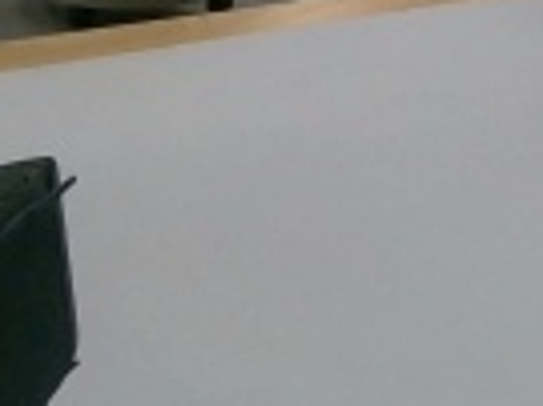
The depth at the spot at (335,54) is 44.4 cm.
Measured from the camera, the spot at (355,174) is 34.0 cm away.
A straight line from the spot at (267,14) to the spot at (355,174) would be 24.0 cm long.
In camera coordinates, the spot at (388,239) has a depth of 30.2 cm.
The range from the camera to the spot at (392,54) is 44.2 cm.
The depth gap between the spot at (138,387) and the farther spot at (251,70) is 18.3 cm.
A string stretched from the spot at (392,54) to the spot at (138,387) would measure 25.1 cm.
